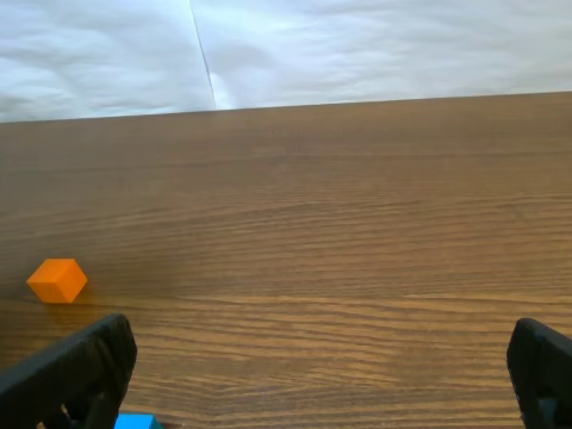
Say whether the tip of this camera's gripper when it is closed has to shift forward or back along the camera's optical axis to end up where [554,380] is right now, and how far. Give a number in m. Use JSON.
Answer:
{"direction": "back", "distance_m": 0.023}

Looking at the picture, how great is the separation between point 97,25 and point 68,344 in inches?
24.94

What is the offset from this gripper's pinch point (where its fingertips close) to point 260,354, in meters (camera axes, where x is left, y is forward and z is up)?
(0.026, 0.169, -0.064)

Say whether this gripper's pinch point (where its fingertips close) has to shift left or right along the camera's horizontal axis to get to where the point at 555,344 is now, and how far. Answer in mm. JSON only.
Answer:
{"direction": "right", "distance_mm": 49}

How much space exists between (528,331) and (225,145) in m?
0.481

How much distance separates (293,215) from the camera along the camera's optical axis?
388 mm

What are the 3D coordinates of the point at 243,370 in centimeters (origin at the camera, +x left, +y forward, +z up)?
(2.7, 26.0, -10.3)

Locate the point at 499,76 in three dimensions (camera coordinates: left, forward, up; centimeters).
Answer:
(-31.1, 54.2, 20.1)

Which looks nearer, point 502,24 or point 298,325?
point 298,325

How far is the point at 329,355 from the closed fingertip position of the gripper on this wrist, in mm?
174

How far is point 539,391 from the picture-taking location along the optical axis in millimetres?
82

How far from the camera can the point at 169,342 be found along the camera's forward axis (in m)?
0.287

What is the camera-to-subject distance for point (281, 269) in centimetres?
33.0

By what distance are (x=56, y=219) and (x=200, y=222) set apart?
167 mm

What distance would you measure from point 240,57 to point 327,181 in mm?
276

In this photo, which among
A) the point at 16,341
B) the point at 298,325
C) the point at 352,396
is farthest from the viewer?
the point at 16,341

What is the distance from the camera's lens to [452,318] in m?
0.266

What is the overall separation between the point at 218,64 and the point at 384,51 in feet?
0.806

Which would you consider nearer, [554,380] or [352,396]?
[554,380]

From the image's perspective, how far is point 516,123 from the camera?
0.477m

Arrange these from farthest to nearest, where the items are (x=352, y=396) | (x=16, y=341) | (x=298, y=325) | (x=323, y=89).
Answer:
(x=323, y=89), (x=16, y=341), (x=298, y=325), (x=352, y=396)

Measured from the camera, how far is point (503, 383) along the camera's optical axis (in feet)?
0.736

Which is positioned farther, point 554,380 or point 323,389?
point 323,389

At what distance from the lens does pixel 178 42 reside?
1.922ft

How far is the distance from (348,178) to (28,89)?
1.866 ft

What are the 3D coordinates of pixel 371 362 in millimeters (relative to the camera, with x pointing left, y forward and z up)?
(-56, 249, -97)

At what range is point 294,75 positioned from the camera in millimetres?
589
